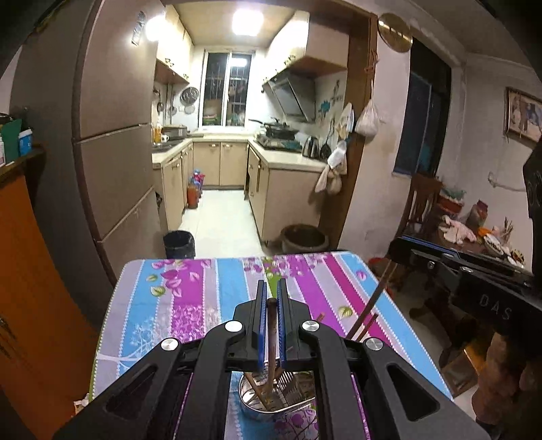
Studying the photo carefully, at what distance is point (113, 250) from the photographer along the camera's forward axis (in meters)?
0.631

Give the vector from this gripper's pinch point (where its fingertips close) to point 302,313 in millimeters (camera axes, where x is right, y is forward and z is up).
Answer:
(15, -38, -4)

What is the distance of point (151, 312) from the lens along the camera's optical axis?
40.8 centimetres

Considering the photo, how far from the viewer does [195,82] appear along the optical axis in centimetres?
244.7

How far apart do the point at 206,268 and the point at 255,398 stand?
1.246 ft

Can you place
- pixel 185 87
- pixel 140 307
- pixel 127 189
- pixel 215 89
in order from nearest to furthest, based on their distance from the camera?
pixel 140 307 → pixel 127 189 → pixel 185 87 → pixel 215 89

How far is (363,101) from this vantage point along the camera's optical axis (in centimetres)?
109.6

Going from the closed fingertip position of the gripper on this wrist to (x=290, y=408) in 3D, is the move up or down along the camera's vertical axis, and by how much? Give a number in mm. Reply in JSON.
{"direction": "down", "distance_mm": 190}

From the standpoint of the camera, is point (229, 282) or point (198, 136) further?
point (198, 136)

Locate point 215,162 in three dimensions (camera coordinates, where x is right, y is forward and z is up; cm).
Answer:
(-78.5, 280.1, 97.5)

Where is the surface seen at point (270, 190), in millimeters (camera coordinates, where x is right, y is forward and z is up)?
(5, 1612, 314)

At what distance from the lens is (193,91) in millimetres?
2510

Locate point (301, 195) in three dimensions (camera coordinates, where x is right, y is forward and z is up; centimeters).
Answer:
(26.2, 169.4, 28.7)

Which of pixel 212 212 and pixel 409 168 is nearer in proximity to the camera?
pixel 409 168

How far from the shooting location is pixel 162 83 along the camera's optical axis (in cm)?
210.4

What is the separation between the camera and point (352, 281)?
58.7 cm

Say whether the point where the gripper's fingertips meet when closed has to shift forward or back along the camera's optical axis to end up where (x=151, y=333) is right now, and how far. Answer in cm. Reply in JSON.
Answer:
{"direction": "forward", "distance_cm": 23.2}

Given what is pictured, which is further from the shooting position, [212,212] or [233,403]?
[212,212]

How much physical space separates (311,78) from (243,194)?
6.017 feet

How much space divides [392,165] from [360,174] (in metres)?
0.345

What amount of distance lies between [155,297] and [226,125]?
10.732 feet

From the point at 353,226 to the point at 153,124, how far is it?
2.624 m

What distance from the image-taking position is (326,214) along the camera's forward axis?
5.799 ft

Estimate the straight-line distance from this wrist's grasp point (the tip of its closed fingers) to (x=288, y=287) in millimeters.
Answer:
435

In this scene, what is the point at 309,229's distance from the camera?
5.758 feet

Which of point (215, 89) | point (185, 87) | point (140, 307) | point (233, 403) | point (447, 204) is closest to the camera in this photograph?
point (233, 403)

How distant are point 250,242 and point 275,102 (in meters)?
2.272
